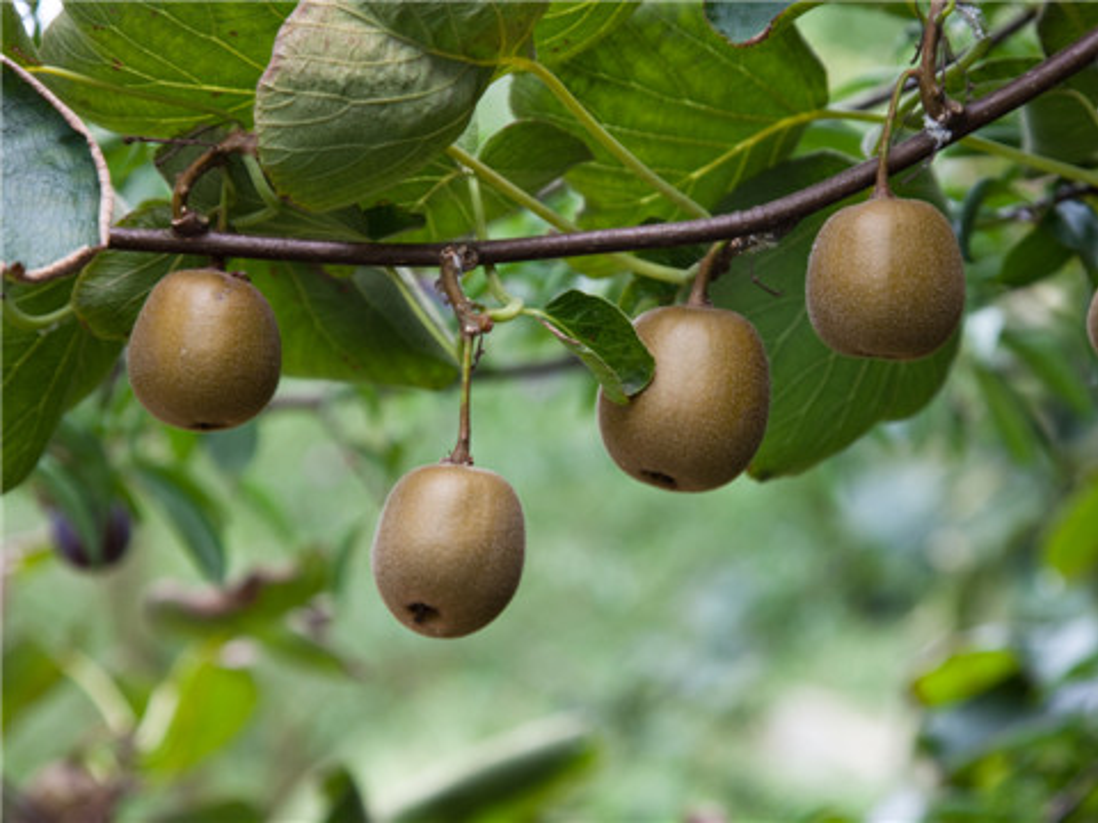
the kiwifruit at pixel column 691, row 401_width (inches) ... 2
the kiwifruit stem at pixel column 465, row 346/the green leaf at pixel column 808, row 364 farther from lens ... green leaf
the kiwifruit stem at pixel column 465, row 346 longest dimension (inches) ... 2
dist the kiwifruit at pixel column 691, row 401 to the kiwifruit stem at pixel column 465, row 346 (inches) ... 3
